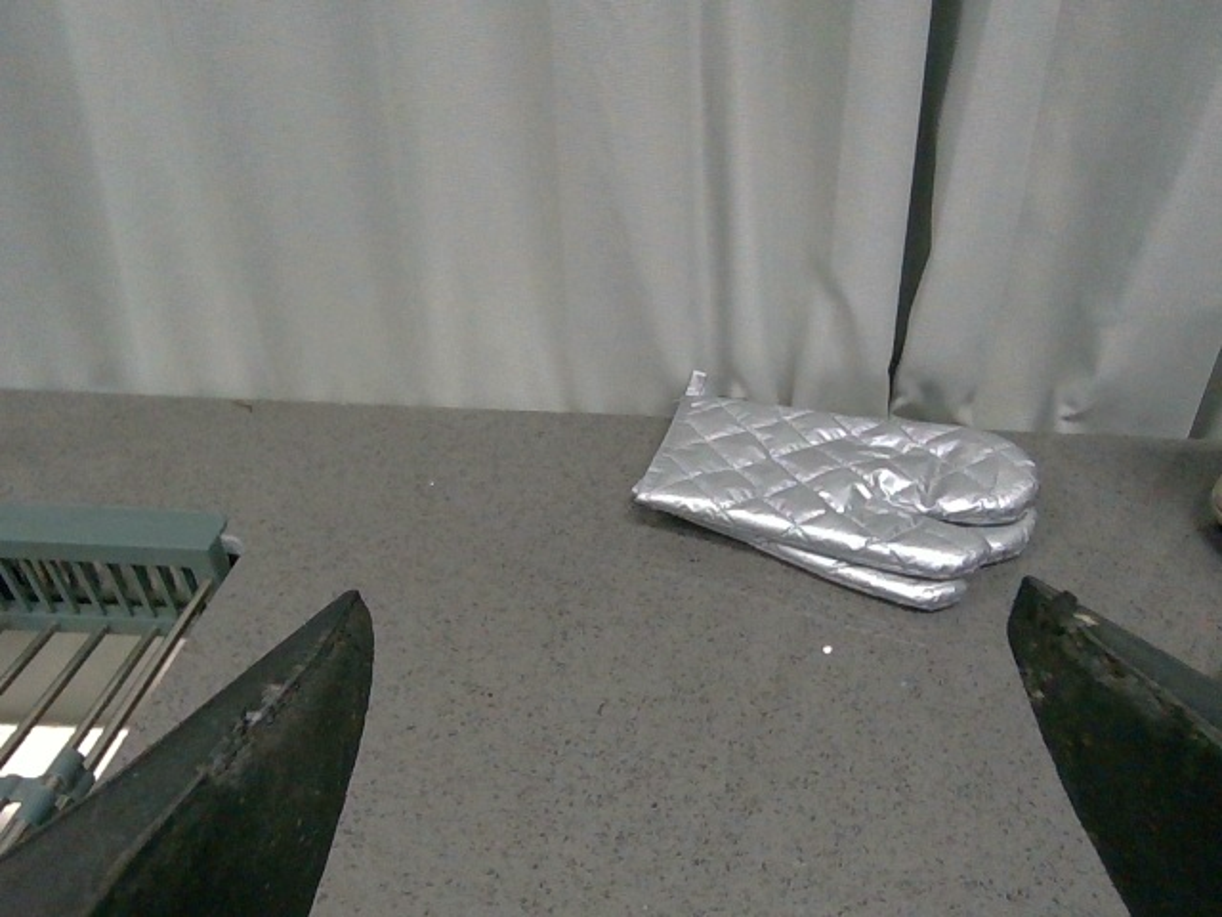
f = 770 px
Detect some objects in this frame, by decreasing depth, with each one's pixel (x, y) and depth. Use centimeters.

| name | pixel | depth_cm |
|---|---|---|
| white curtain | [592, 205] | 56.6 |
| silver quilted oven mitt | [896, 511] | 50.0 |
| gray dish rack | [73, 579] | 50.0 |

